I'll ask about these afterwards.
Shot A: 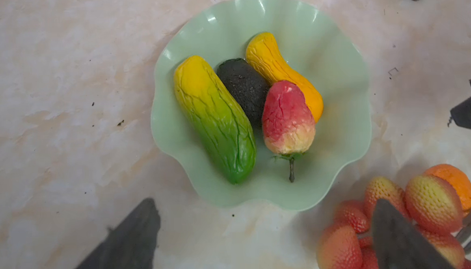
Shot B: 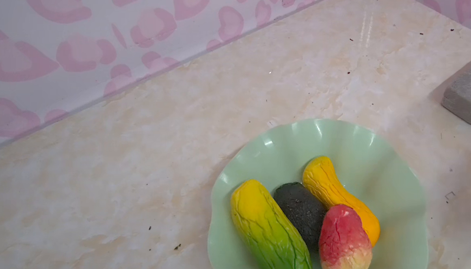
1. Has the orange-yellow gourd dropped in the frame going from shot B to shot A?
No.
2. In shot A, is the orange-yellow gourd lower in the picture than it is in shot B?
No.
